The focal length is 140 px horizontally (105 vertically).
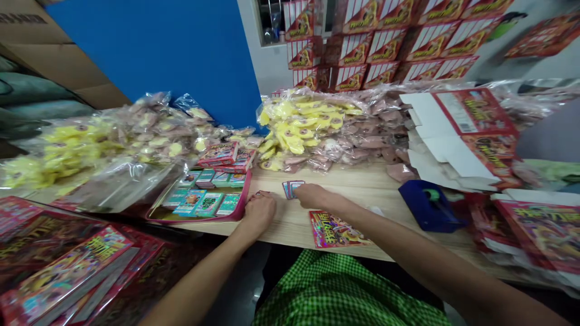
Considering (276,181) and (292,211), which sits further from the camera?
(276,181)

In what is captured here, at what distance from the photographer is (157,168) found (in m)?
0.605

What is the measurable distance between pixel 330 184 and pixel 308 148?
20.4 cm

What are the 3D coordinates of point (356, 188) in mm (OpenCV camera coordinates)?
(249, 115, 502)

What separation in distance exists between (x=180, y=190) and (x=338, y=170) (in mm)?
570

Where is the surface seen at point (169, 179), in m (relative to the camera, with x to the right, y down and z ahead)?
(-0.399, 0.072, 0.490)

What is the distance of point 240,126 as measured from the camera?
63.7 centimetres

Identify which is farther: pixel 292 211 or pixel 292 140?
pixel 292 140

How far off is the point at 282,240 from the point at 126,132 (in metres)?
0.795

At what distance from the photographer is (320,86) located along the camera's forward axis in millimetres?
1133

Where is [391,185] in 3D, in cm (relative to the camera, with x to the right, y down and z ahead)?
(35.4, 9.9, 47.6)

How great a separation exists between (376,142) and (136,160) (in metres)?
0.937

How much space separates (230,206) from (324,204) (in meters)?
0.266

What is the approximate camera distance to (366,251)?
0.305 metres

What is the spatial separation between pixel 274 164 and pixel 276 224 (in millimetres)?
277

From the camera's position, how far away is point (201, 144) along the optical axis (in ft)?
1.944

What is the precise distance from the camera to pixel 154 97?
553 mm

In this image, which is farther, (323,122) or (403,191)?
(323,122)

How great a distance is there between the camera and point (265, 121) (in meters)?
0.555

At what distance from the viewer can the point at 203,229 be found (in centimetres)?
38.4

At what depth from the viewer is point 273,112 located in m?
0.544
